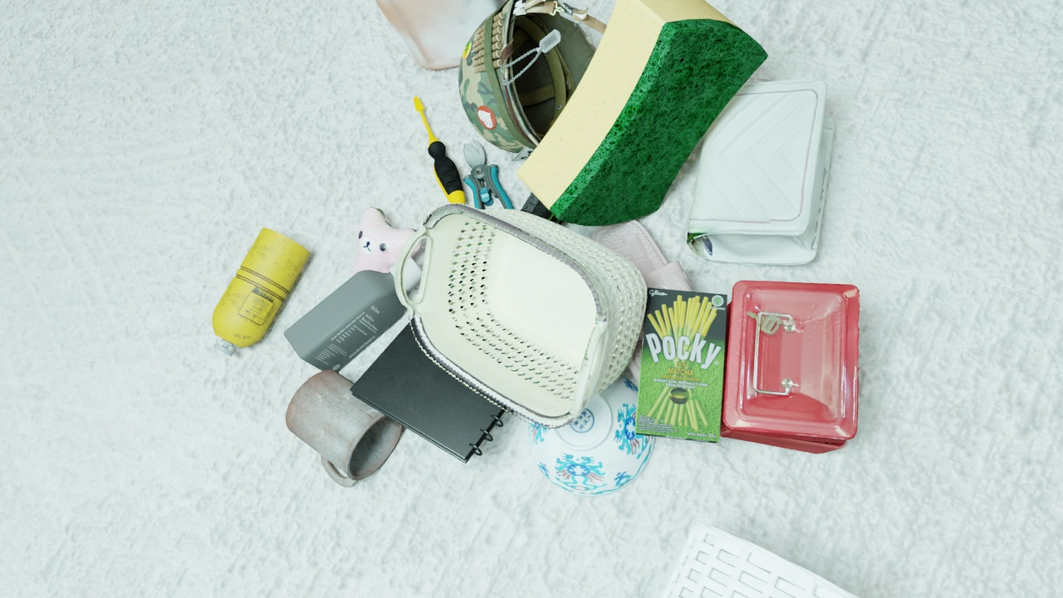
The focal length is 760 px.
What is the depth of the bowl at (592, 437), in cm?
82.5
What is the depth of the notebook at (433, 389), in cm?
87.7
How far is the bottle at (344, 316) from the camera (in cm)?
93.2
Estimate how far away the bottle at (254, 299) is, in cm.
98.2
